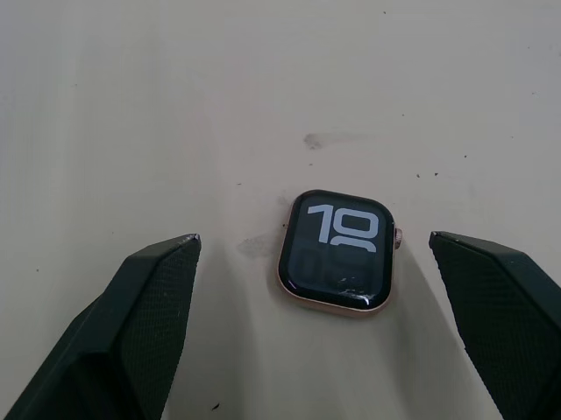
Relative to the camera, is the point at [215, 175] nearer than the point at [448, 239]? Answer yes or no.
No.
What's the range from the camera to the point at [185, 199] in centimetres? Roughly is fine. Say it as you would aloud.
Thirteen centimetres.
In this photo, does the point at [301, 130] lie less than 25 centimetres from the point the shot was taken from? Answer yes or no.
Yes.
